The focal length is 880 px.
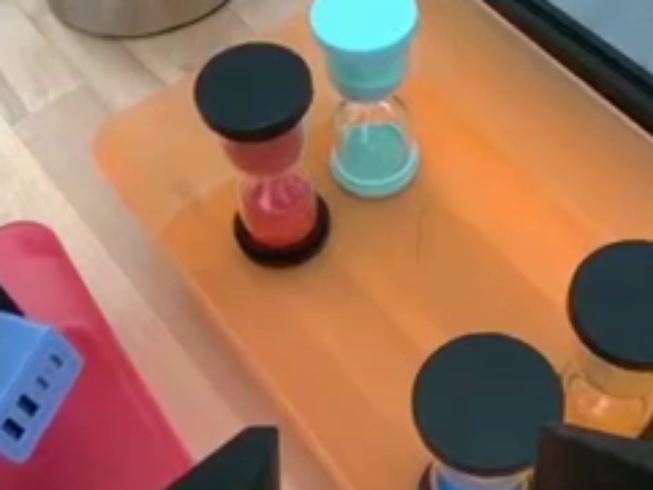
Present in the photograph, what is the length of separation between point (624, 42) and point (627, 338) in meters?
1.463

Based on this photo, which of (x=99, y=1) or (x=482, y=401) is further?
(x=99, y=1)

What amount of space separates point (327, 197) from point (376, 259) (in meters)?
0.045

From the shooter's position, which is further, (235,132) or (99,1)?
(99,1)

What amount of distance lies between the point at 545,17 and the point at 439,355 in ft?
0.856

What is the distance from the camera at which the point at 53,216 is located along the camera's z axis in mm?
454

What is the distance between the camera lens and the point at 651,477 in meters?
0.078

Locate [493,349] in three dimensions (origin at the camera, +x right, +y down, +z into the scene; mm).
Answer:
(53, 33, 277)

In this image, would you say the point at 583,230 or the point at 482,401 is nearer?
the point at 482,401

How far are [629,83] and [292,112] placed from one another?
0.624 ft

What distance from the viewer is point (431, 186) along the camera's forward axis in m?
0.441

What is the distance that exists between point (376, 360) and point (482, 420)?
127 millimetres

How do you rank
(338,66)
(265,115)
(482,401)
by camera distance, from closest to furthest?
(482,401), (265,115), (338,66)

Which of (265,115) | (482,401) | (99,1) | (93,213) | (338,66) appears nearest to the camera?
(482,401)

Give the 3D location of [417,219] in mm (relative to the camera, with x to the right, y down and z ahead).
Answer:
(44, -12, 430)

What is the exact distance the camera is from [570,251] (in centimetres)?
41.1

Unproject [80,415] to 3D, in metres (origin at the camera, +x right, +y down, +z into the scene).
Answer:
(-0.109, 0.076, 0.388)

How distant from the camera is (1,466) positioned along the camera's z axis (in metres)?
0.378

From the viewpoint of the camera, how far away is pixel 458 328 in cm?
39.5

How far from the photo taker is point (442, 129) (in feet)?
1.513

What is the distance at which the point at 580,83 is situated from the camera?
42.8cm

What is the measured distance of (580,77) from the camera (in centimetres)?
45.5

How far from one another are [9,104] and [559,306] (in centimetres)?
31.9
